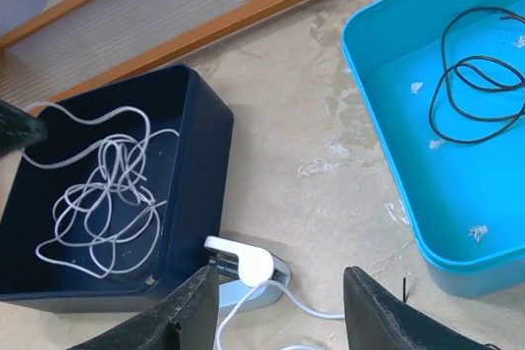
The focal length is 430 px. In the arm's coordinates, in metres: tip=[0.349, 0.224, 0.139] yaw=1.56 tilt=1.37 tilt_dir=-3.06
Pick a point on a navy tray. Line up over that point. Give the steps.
Navy tray: pixel (26, 282)
Where the gripper would land: (373, 341)
Gap right in the image ≈ -0.291 m
Gap up in the image ≈ 0.070 m
Image right, in the arm's axes = (cos(yaw), sin(yaw)) = (cos(1.56), sin(1.56)) = (0.011, 1.000)
Image up, in the arm's axes = (-sin(yaw), cos(yaw)) = (-1.000, 0.011)
Move = gap right * image right + gap up * image up = -0.291 * (0.011, 1.000) + 0.070 * (-1.000, 0.011) = (-0.073, -0.290) m
New position = tip + move = (0.349, 0.224) + (-0.073, -0.290) = (0.276, -0.066) m
Length of the move = sqrt((-0.073)^2 + (-0.290)^2) = 0.299 m
Lined up before moving (within 0.02 m)? 0.299 >= 0.02, so no
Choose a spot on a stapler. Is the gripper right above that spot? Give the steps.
Stapler: pixel (243, 263)
Where the gripper would land: (373, 341)
Gap right in the image ≈ -0.073 m
Gap up in the image ≈ 0.051 m
Image right, in the arm's axes = (cos(yaw), sin(yaw)) = (cos(1.56), sin(1.56)) = (0.011, 1.000)
Image up, in the arm's axes = (-sin(yaw), cos(yaw)) = (-1.000, 0.011)
Move = gap right * image right + gap up * image up = -0.073 * (0.011, 1.000) + 0.051 * (-1.000, 0.011) = (-0.052, -0.072) m
New position = tip + move = (0.349, 0.224) + (-0.052, -0.072) = (0.297, 0.152) m
Length of the move = sqrt((-0.052)^2 + (-0.072)^2) = 0.089 m
Lined up (within 0.02 m)? 0.089 >= 0.02, so no
